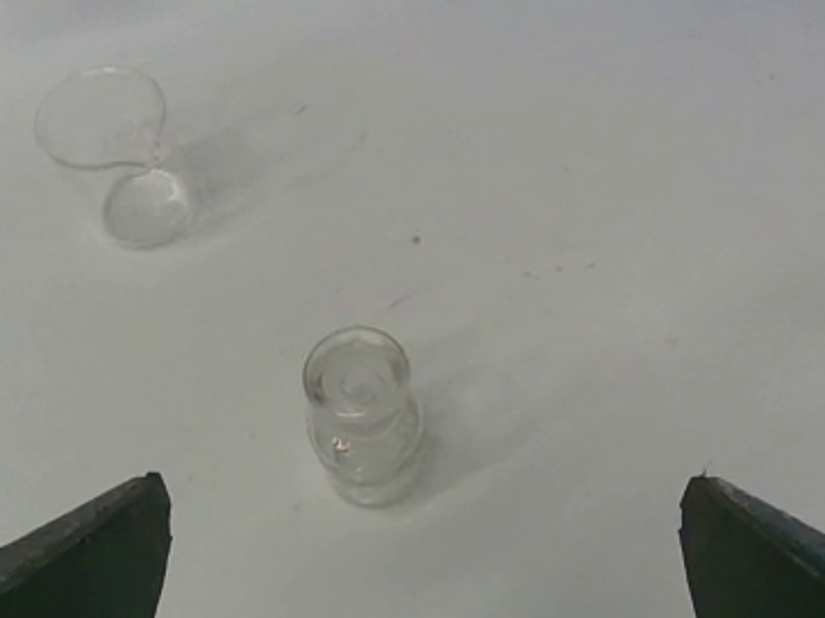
Operator: Let's figure out how wide the vial seen at (367, 430) is. Give it in meters. Format: JSON
Robot: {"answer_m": 0.041}
Operator: Compute the depth of the vial seen at (367, 430) in camera coordinates. Give it in meters. Format: JSON
Robot: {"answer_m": 0.319}
